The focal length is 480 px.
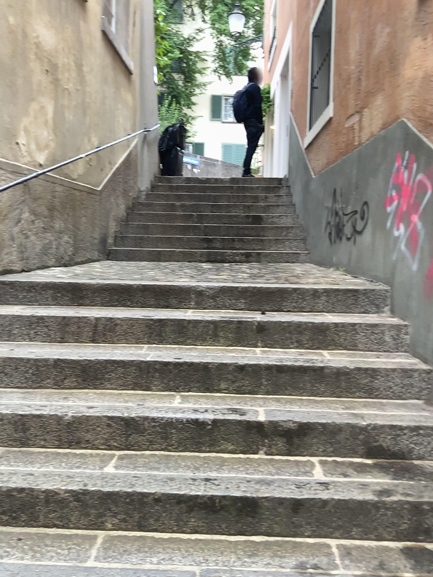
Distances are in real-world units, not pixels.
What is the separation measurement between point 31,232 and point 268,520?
270cm

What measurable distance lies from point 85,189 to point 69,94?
852 mm

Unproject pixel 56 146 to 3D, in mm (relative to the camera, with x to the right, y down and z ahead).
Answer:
(-1329, -1133, 3998)

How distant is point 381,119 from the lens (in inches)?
129

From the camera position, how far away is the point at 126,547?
5.35ft

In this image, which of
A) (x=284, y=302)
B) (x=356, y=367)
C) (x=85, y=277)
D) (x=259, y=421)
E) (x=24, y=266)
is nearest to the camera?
(x=259, y=421)

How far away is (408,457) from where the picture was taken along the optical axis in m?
1.96

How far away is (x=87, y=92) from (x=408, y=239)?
3.50 meters

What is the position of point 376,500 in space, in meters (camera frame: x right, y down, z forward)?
(0.58, 0.78, 1.72)

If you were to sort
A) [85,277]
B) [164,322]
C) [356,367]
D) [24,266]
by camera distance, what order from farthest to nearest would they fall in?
[24,266] → [85,277] → [164,322] → [356,367]

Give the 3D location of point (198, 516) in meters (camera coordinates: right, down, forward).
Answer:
(-0.06, 0.85, 1.73)

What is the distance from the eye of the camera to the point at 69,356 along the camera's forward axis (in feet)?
7.71

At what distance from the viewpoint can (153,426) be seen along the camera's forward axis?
80.4 inches

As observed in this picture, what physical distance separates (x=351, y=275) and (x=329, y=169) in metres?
1.12

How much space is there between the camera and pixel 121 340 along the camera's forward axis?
2568mm

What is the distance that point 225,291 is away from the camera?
9.64 feet

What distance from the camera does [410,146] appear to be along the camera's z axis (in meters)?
2.81

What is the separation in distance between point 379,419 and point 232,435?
624mm

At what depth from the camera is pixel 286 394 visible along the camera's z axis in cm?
224

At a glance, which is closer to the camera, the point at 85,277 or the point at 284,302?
the point at 284,302

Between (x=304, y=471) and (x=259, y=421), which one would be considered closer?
(x=304, y=471)

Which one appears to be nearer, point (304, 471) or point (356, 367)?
point (304, 471)

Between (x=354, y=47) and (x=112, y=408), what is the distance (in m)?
3.06
